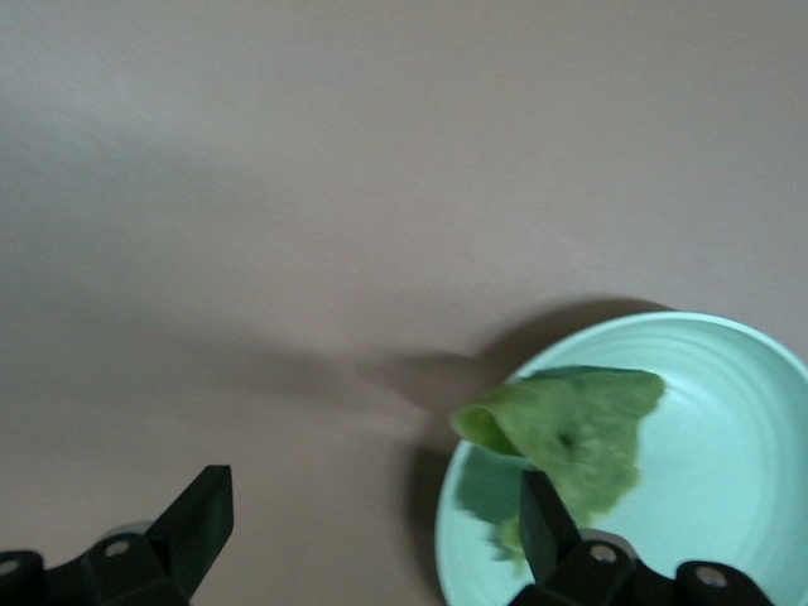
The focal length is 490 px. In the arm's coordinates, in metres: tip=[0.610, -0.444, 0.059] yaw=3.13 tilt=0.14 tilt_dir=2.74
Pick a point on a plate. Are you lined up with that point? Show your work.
Plate: at (720, 495)
Where the gripper would land: (368, 425)
Gap right in the image: about 0.169 m
Gap up in the image: about -0.041 m
Image right, in the arm's axes = (cos(yaw), sin(yaw)) = (cos(3.13), sin(3.13)) = (-1.000, 0.012)
Image up, in the arm's axes = (-sin(yaw), cos(yaw)) = (-0.012, -1.000)
Move = gap right * image right + gap up * image up = 0.169 * (-1.000, 0.012) + (-0.041) * (-0.012, -1.000) = (-0.169, 0.043) m
New position = tip + move = (0.610, -0.444) + (-0.169, 0.043) = (0.441, -0.401) m
Length of the move = sqrt((-0.169)^2 + 0.043^2) = 0.174 m
Lined up (within 0.02 m)? 0.174 >= 0.02, so no
